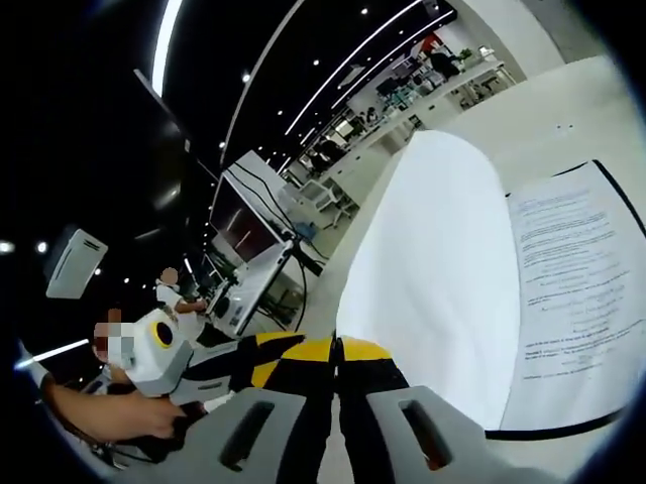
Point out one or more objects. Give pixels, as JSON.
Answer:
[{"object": "white page", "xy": [435, 262]}]

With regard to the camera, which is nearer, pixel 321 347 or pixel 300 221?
pixel 321 347

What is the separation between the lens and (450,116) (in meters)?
1.613

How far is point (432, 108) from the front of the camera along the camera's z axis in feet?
5.444

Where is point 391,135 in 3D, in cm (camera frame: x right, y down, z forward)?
(91.0, -169.3, 284.4)

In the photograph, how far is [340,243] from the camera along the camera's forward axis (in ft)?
2.179

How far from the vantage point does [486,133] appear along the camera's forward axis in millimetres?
409

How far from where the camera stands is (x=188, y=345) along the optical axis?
0.562 ft

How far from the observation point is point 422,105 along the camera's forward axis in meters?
1.804

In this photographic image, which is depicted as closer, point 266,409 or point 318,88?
point 266,409

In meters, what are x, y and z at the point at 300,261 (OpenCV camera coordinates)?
(-0.106, 0.052, 0.719)

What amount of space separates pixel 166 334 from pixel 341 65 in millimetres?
5580

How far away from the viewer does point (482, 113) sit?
1.651ft

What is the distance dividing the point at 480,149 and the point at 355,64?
248.44 inches

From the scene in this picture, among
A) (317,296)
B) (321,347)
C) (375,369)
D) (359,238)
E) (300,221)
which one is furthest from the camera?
(300,221)

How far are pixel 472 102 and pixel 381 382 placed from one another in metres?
4.582

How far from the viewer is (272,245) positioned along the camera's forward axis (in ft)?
1.757

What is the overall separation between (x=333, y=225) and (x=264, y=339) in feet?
10.971
